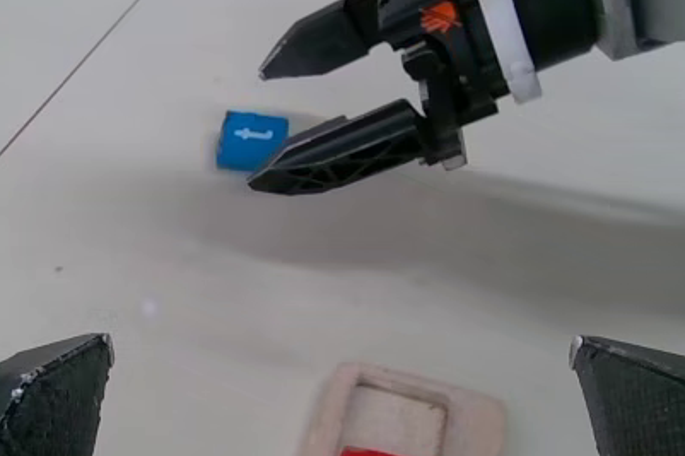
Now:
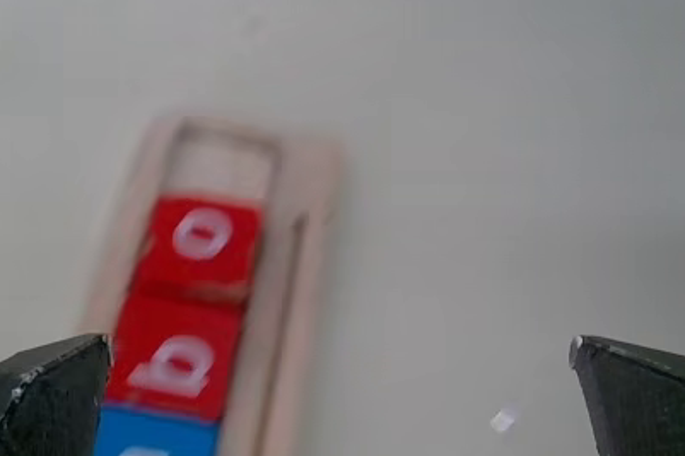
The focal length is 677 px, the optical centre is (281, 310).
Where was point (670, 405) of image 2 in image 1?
on the gripper
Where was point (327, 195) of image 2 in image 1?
[495, 455]
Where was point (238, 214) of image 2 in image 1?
out of view
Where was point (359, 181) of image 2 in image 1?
[524, 442]
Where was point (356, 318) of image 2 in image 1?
out of view
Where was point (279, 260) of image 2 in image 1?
out of view
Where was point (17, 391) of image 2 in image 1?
on the gripper
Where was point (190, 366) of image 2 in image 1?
out of view
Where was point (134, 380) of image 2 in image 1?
out of view
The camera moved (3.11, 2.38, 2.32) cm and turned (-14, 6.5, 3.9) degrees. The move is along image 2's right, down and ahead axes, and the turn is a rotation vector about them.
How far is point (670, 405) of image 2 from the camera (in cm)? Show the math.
Match in image 1: it moves with the camera, so can't triangulate
Depth by eye ≈ 7.8 cm
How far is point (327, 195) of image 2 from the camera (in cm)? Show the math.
Match in image 1: (495, 455)
Lens distortion: small
Without the rotation = (495, 455) rotated by (14, -6.5, -3.9) degrees = (413, 274)
Disparity in x = 413 - 327 = 86 px
Pixels from centre = 413 - 281 = 132 px
Depth = (focal length * move right - pixels from centre * move ahead) / disparity = (677 * 3.11 - 132 * 2.32) / 86 = (2105.47 - 306.24) / 86 = 1799.23 / 86 = 20.9 cm
